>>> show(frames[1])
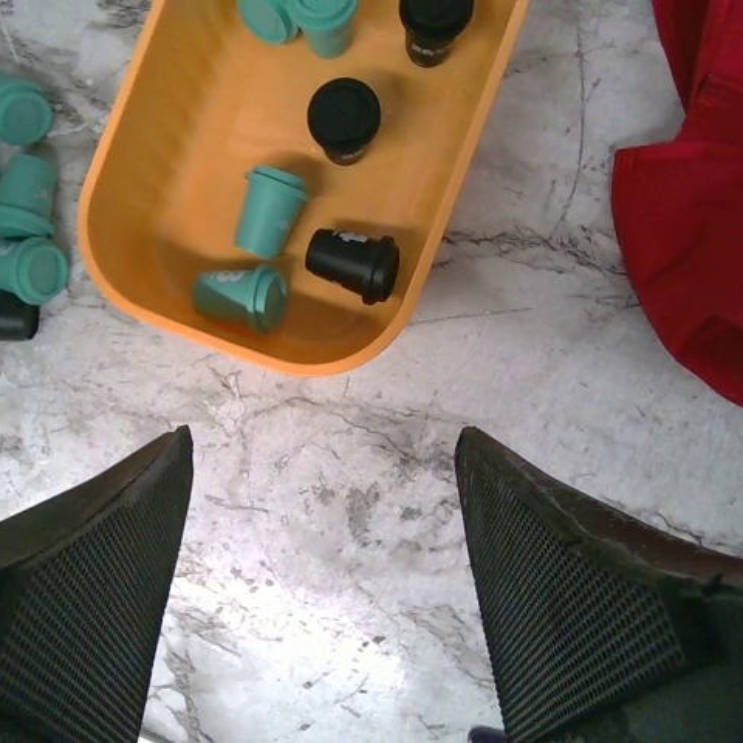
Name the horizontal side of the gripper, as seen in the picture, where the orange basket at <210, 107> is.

left

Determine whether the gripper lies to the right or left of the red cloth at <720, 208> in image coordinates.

left

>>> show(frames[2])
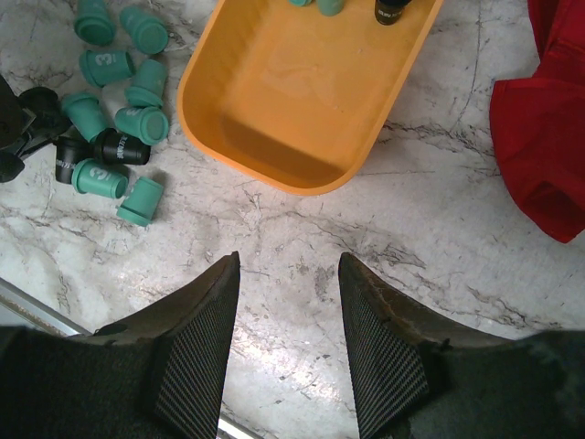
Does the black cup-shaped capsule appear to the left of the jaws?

Yep.

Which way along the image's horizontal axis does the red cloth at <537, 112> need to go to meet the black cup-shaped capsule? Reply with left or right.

left

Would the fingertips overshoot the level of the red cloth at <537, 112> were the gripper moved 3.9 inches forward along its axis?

Nope.

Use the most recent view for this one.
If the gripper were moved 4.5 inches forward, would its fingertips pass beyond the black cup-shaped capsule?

Nope.

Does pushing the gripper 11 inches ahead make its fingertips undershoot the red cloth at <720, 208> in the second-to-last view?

Nope.

